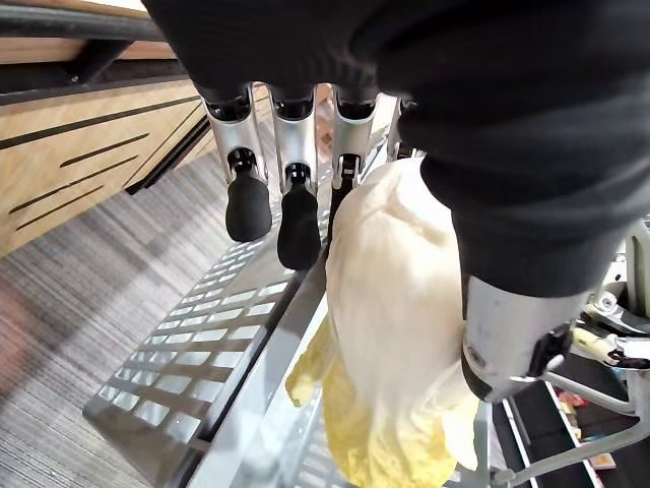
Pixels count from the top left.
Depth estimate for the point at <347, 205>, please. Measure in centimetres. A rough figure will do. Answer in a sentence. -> The camera is separated from the point at <347, 205> by 14 cm.
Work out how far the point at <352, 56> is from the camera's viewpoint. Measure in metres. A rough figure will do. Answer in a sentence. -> From the lens, the point at <352, 56> is about 0.06 m away.
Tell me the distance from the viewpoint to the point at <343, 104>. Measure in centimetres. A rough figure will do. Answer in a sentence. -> The depth of the point at <343, 104> is 13 cm.
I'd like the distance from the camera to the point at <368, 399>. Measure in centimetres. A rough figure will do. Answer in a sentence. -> The estimated depth of the point at <368, 399> from the camera is 13 cm.
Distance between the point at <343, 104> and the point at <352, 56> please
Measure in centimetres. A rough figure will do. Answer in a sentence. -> The distance from the point at <343, 104> to the point at <352, 56> is 7 cm.
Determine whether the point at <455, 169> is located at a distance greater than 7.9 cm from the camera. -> no
